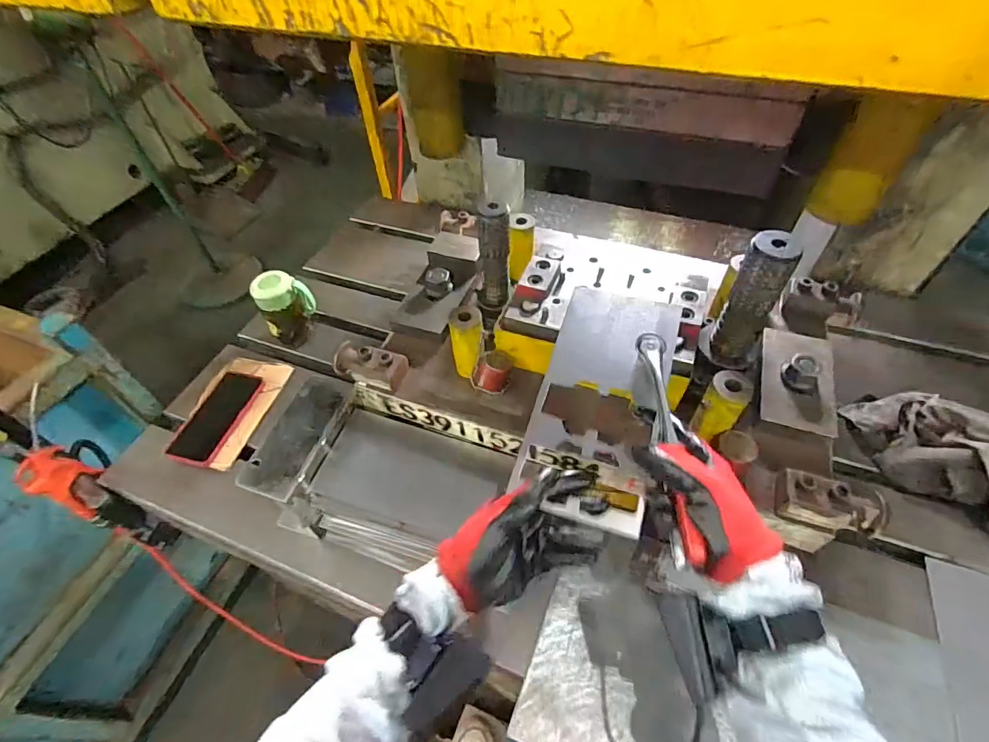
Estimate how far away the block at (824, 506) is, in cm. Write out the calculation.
Edges: (775, 493), (889, 515)
Actual size ≈ 11.7 cm
Size in the image = √((889 − 775)² + (515 − 493)²) = 116 px
Focal length ≈ 480 px
Depth = focal length × actual size / size in the image = 480 × 11.7 / 116 = 48.4 cm
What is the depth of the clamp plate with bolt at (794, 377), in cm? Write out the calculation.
Edges: (798, 334), (798, 430)
Actual size ≈ 11.5 cm
Size in the image = 430 − 334 = 96 px
Depth = focal length × actual size / size in the image = 480 × 11.5 / 96 = 57.5 cm
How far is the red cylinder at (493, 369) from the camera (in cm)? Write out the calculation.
Edges: (501, 350), (486, 391)
Actual size ≈ 5.5 cm
Size in the image = √((501 − 486)² + (391 − 350)²) = 44 px
Depth = focal length × actual size / size in the image = 480 × 5.5 / 44 = 60.0 cm
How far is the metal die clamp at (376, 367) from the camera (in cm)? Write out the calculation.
Edges: (335, 353), (404, 376)
Actual size ≈ 9.5 cm
Size in the image = √((404 − 335)² + (376 − 353)²) = 73 px
Depth = focal length × actual size / size in the image = 480 × 9.5 / 73 = 62.5 cm
